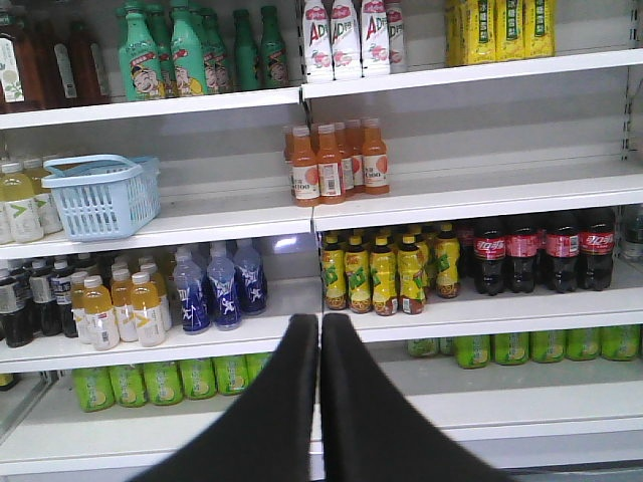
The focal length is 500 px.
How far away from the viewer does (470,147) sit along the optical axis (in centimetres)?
143.4

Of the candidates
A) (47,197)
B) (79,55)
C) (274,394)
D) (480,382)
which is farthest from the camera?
(480,382)

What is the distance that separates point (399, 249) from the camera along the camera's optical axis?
124.6cm

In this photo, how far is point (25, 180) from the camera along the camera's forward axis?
1.157m

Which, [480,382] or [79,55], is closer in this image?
[79,55]

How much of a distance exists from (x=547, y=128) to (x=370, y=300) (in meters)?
0.706

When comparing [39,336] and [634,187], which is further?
[39,336]

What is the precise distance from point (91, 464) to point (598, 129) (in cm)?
162.0

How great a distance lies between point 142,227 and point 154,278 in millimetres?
144

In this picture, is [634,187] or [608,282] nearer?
[634,187]

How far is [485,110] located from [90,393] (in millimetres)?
1372

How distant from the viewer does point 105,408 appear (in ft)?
4.739

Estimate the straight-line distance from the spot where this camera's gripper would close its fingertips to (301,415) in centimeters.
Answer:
4.5

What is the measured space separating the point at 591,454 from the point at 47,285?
146.3cm

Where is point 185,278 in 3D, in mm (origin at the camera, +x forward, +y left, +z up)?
(1258, 337, -133)

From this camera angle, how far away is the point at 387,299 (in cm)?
125.9

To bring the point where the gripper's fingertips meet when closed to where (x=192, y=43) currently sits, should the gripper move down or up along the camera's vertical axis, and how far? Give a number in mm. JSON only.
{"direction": "up", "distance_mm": 426}

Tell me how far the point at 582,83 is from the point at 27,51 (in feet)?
4.598

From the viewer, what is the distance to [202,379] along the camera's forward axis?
1423mm

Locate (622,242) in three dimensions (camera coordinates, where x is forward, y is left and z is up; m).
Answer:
(1.477, -0.896, -0.048)

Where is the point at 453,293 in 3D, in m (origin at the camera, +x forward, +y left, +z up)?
(1.331, -0.360, -0.181)

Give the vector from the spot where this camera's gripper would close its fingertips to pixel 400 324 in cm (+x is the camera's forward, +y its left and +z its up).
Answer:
(110.8, -20.1, -21.4)

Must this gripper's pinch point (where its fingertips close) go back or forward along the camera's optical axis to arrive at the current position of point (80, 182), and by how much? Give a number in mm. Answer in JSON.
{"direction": "forward", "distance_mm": 945}

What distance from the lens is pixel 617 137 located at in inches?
55.63

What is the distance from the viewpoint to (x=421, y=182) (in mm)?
1394

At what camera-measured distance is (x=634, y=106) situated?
139.0 cm

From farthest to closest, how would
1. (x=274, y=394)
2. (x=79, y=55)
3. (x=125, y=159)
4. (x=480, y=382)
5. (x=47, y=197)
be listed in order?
(x=480, y=382) > (x=79, y=55) > (x=47, y=197) > (x=125, y=159) > (x=274, y=394)
